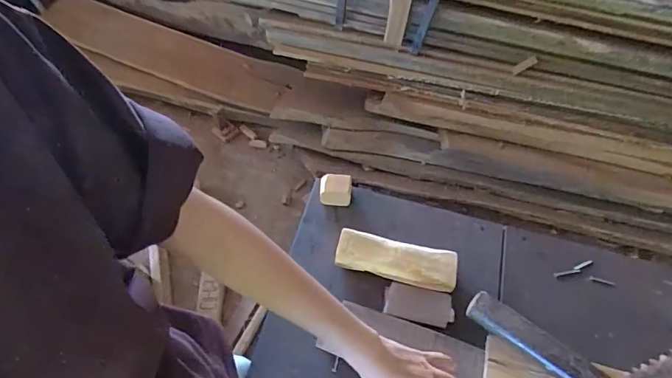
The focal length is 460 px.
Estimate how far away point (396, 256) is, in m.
0.659
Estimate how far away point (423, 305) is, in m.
0.660
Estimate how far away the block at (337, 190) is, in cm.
74.9
